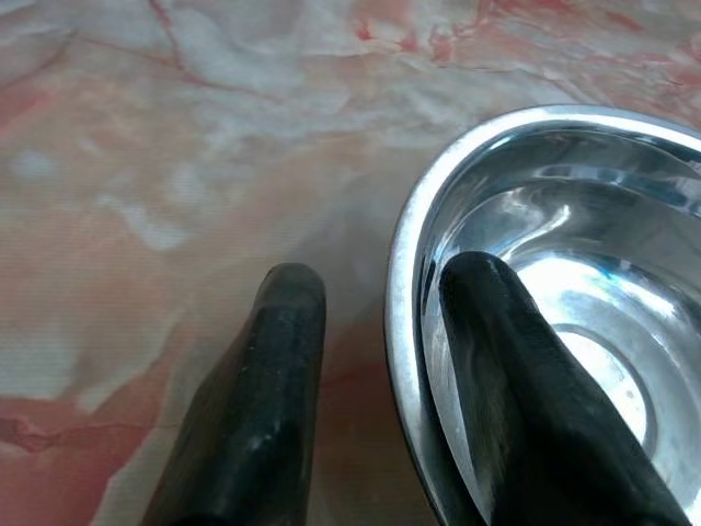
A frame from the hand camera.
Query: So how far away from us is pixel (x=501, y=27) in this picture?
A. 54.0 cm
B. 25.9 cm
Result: B. 25.9 cm
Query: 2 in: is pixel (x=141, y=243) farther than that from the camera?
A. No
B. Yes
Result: B. Yes
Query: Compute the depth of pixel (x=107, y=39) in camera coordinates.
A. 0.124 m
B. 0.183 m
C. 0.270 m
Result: B. 0.183 m
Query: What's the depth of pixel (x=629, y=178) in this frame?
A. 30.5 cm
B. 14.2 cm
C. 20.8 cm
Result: B. 14.2 cm
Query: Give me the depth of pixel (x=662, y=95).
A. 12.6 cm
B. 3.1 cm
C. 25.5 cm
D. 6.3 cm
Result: C. 25.5 cm
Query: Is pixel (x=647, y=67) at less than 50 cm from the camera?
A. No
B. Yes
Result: B. Yes
